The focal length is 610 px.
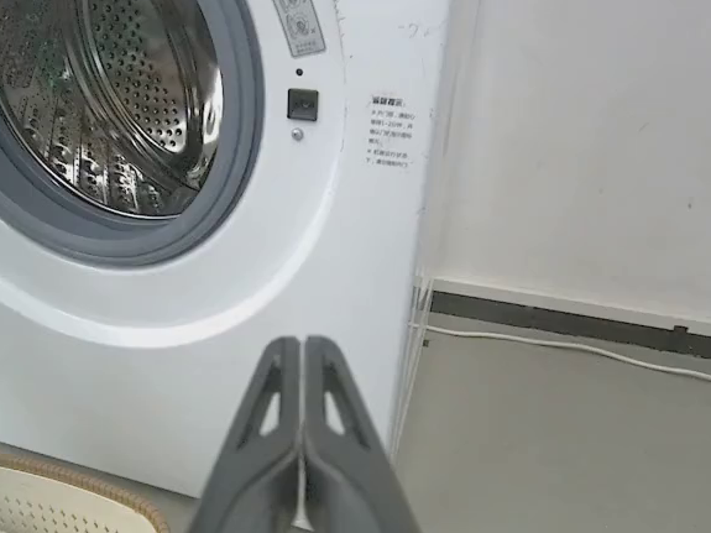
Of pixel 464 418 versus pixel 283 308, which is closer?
pixel 283 308

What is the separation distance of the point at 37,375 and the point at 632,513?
0.705m

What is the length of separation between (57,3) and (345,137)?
0.425m

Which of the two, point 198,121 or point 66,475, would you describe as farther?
point 198,121

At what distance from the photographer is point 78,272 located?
56.2 centimetres

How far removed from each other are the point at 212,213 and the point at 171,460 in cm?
30.0

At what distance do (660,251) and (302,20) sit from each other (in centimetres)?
73.7

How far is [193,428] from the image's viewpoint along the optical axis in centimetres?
59.7

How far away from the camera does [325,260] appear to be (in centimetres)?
47.2

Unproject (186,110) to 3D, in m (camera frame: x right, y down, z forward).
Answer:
(-0.236, -0.217, 0.842)

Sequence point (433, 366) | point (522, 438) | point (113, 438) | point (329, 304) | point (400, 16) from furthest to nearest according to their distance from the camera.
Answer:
point (433, 366)
point (522, 438)
point (113, 438)
point (329, 304)
point (400, 16)

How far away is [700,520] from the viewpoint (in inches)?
28.66

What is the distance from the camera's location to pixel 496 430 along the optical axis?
842mm

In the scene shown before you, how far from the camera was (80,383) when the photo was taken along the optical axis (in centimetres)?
60.7

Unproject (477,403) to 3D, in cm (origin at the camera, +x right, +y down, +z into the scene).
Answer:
(17.5, 19.9, 88.7)

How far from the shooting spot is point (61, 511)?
53.6 centimetres

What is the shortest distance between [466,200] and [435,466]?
420 millimetres

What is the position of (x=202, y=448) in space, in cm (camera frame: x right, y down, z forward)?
(-16.0, 18.9, 60.8)

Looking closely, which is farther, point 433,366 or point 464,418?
point 433,366

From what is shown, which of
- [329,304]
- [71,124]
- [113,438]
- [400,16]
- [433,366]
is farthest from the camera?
[433,366]

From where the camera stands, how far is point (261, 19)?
16.65 inches

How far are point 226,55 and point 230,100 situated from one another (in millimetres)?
32

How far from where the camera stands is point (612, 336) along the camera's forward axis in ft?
3.360
